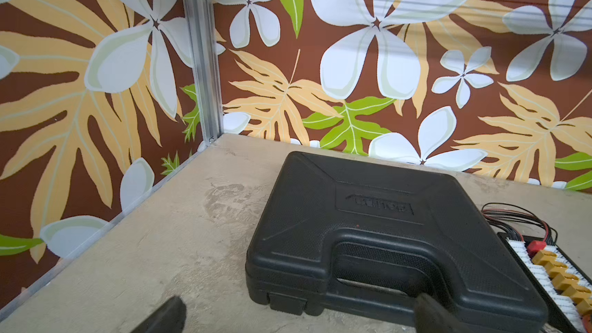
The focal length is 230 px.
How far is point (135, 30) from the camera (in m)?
0.319
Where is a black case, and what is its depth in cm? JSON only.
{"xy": [387, 228], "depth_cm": 21.2}
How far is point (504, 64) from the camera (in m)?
0.394
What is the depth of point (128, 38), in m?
0.311
